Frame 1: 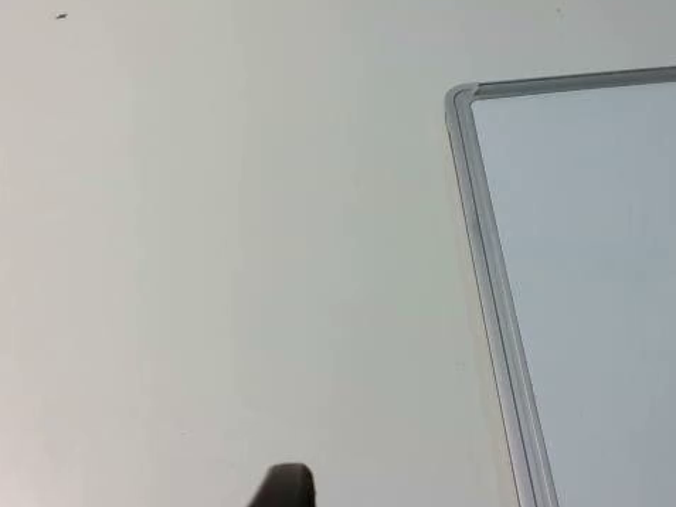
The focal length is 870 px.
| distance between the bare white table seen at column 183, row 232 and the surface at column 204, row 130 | 3.9in |
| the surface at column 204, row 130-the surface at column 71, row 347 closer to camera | the surface at column 71, row 347 |
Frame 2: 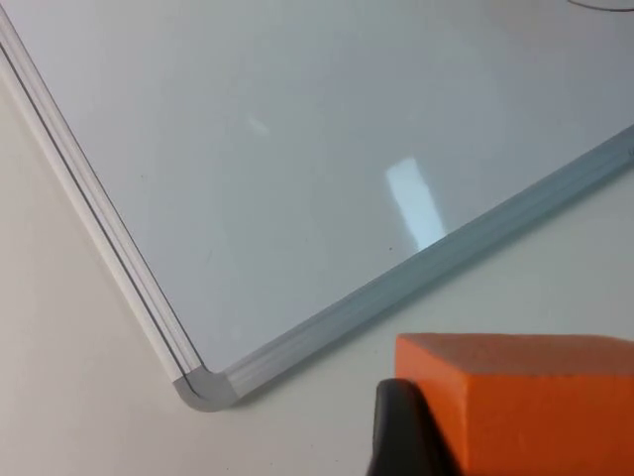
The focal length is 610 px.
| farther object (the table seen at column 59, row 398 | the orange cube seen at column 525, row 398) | the table |
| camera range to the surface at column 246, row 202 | 13.2in |
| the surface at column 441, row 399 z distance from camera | 4.0in |
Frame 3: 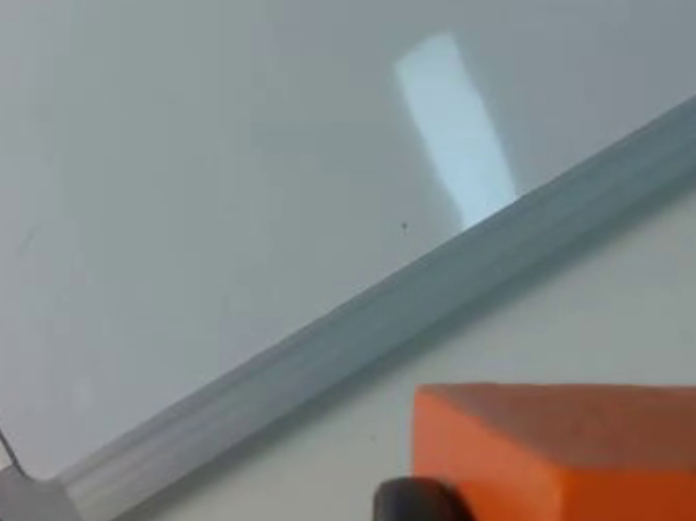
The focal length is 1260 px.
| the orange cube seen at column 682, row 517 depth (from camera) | 3.6in |
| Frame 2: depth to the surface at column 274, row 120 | 13.6in |
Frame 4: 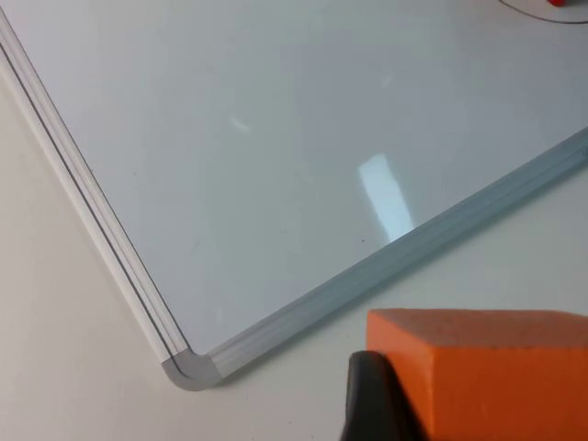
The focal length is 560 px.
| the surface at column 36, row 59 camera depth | 13.3in |
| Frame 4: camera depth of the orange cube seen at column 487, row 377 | 3.6in |
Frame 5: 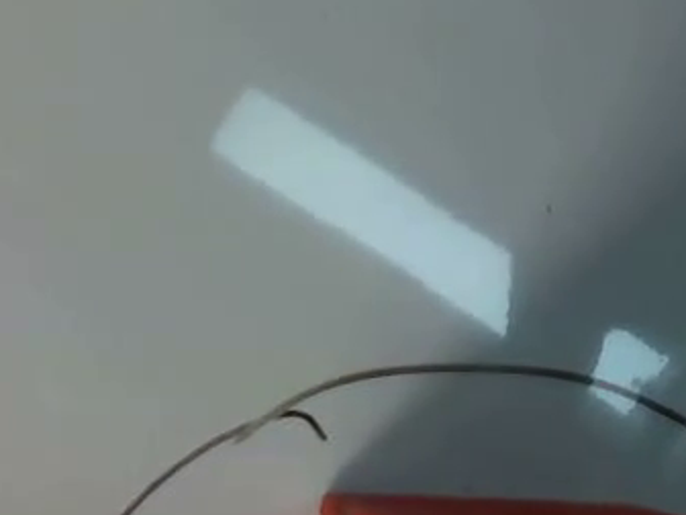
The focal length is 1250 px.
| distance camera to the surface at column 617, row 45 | 8.1in |
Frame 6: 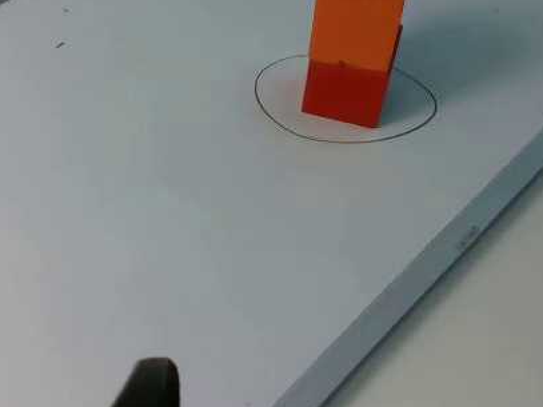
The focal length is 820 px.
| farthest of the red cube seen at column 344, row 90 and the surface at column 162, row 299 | the red cube seen at column 344, row 90 |
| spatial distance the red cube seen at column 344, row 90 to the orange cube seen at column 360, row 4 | 2.5in |
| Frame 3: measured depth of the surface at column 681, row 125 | 14.4in |
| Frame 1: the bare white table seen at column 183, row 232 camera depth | 21.3in |
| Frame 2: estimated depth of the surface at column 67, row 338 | 12.3in |
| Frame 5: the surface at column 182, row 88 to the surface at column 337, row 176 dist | 1.1in |
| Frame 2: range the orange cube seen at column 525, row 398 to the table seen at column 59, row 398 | 10.8in |
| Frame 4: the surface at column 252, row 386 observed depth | 12.6in |
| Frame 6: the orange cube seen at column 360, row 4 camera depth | 18.5in |
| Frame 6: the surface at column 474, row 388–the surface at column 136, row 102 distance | 11.0in |
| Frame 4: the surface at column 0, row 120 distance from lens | 13.0in |
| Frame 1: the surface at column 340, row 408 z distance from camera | 17.6in |
